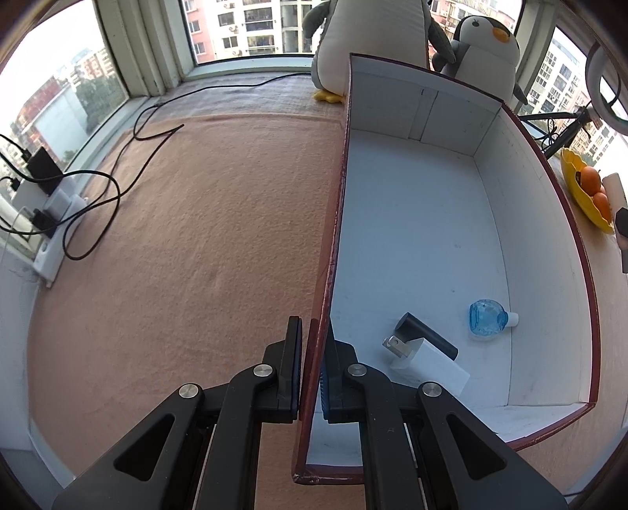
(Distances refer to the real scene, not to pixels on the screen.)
The distance separating the spot at pixel x=150, y=238 and the spot at pixel x=379, y=109 is roughly 11.3 inches.
As for the spot at pixel x=213, y=410 and the spot at pixel x=257, y=106, the farther away is the spot at pixel x=257, y=106.
As the crow flies, the spot at pixel x=213, y=410 to the spot at pixel x=441, y=171 is 11.8 inches.
In this image, the depth of the spot at pixel x=150, y=238 is roughly 8.0 inches.
The z-distance from the camera to the spot at pixel x=379, y=109 is 9.1 inches.
Comparing how far the spot at pixel x=412, y=68 and the spot at pixel x=441, y=171 are from the camera, the nearer is the spot at pixel x=412, y=68.
